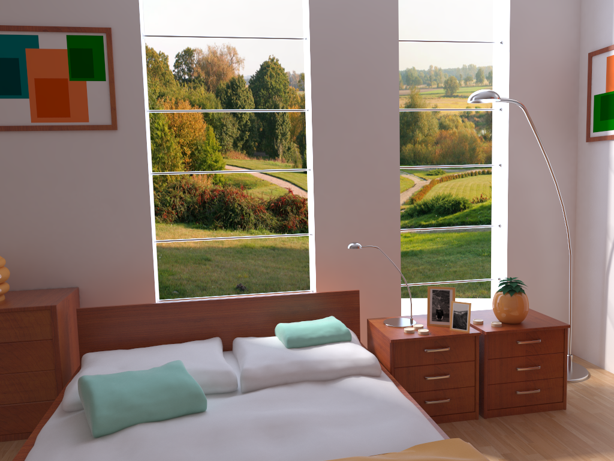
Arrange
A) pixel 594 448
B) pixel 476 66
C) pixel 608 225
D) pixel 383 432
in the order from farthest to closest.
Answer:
pixel 476 66, pixel 608 225, pixel 594 448, pixel 383 432

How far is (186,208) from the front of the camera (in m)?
4.89

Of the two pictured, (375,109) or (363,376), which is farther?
(375,109)

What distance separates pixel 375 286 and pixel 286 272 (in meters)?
2.11

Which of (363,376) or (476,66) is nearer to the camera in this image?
(363,376)

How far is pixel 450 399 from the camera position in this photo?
98.0 inches

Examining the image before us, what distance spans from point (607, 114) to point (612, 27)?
1.55ft

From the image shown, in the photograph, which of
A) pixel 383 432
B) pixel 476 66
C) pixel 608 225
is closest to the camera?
pixel 383 432

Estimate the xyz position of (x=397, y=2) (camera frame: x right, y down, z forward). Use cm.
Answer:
(51, -128, 298)

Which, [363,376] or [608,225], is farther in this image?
[608,225]

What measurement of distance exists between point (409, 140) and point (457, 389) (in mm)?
3014

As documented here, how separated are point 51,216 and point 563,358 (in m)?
2.68

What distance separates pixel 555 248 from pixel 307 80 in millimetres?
1837

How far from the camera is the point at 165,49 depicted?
4.72 meters

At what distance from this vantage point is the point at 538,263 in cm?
329

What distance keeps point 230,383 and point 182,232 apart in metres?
2.92

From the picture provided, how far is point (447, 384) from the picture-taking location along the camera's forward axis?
8.17 ft

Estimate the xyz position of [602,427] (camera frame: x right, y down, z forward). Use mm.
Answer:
(1346, 895, 2424)

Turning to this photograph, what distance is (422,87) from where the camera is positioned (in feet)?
16.3

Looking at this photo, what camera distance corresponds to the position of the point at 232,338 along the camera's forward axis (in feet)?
8.98

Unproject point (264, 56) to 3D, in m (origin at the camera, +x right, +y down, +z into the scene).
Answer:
(-0.40, -1.61, 4.92)

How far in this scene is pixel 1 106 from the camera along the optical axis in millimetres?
2671

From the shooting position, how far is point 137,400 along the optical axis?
1.88m
